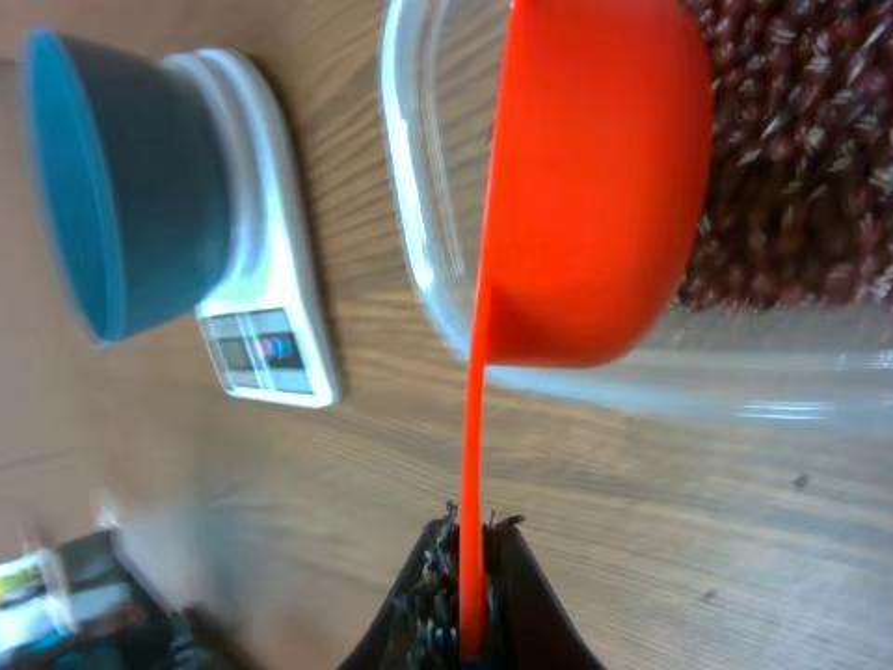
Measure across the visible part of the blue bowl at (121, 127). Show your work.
Real span ~ 13.9 cm
Opposite edges: (97, 44), (170, 319)
Apparent span = sqrt((170 - 97)**2 + (319 - 44)**2) = 285 px
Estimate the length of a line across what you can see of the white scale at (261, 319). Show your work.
Real span ~ 21.4 cm
Opposite edges: (209, 49), (278, 402)
Apparent span = sqrt((278 - 209)**2 + (402 - 49)**2) = 360 px
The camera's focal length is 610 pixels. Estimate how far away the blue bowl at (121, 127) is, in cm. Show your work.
Depth = focal length * real span / apparent span = 610 * 13.9 / 285 = 29.8 cm
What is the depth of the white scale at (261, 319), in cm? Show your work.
Depth = focal length * real span / apparent span = 610 * 21.4 / 360 = 36.3 cm
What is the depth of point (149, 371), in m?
0.668
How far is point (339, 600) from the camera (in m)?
0.421
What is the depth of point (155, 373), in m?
0.651
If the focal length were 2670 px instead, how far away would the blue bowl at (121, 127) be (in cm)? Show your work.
Depth = focal length * real span / apparent span = 2670 * 13.9 / 285 = 130.2 cm
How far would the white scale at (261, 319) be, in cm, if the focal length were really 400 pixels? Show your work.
Depth = focal length * real span / apparent span = 400 * 21.4 / 360 = 23.8 cm
